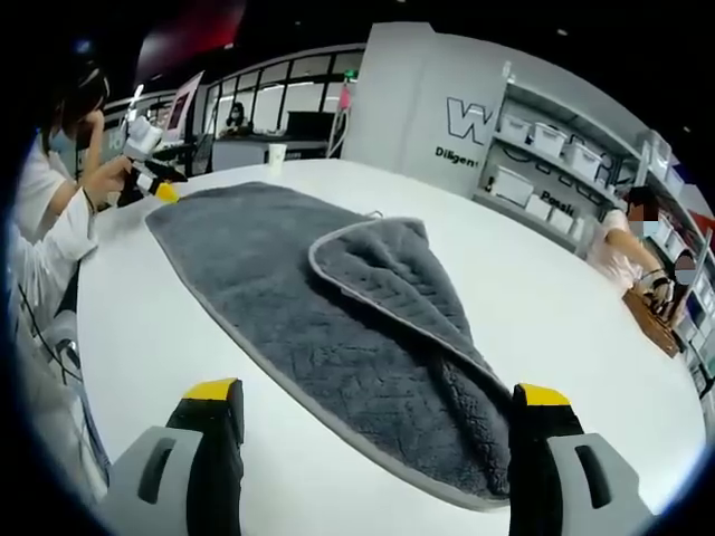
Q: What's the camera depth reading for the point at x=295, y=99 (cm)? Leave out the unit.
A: 315
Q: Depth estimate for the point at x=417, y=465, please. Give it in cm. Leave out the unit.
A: 12
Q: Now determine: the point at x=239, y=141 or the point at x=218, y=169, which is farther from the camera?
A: point at x=218, y=169
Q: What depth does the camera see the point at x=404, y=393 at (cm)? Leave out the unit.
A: 16
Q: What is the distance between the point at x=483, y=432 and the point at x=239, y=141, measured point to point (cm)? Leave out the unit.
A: 271
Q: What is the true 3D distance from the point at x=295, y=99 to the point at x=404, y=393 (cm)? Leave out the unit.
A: 463
